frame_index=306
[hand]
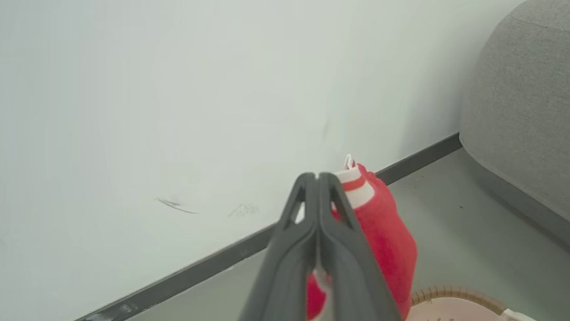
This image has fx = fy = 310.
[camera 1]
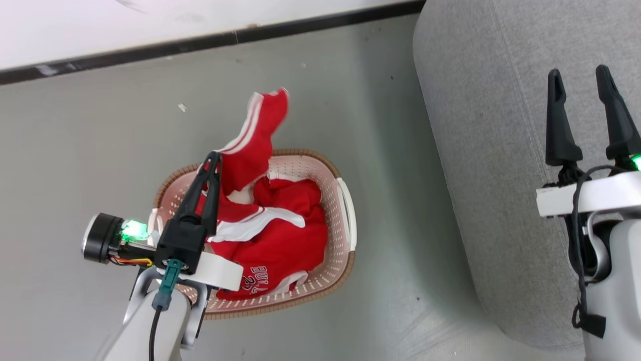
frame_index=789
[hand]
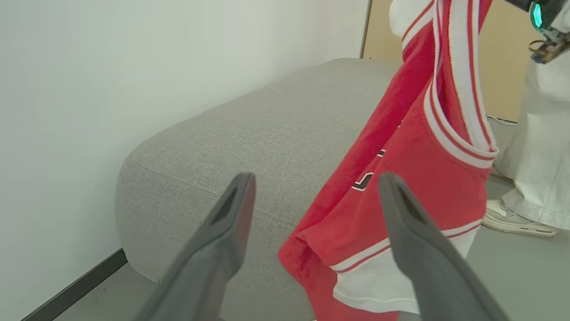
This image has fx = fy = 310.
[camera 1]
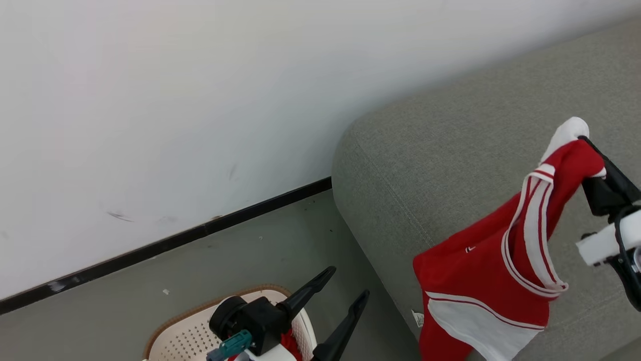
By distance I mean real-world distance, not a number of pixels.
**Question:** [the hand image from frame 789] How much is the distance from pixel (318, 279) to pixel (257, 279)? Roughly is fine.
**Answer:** approx. 0.10 m

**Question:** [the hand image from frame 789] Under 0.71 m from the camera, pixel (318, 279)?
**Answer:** yes

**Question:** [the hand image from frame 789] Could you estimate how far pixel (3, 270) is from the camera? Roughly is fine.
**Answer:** approx. 0.53 m

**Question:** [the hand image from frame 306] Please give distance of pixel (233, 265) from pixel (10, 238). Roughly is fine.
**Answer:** approx. 0.31 m

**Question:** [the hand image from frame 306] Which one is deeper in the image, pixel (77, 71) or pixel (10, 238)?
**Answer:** pixel (10, 238)

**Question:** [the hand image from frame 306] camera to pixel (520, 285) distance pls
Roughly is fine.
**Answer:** approx. 0.42 m

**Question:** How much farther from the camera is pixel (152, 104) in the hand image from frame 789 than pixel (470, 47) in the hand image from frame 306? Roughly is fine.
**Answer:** 0.17 m

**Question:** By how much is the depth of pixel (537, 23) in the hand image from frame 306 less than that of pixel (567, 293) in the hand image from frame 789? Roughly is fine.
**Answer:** 0.32 m

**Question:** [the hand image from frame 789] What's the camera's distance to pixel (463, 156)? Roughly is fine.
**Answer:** approx. 0.24 m

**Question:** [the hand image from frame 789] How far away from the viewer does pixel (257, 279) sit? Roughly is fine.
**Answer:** approx. 0.43 m

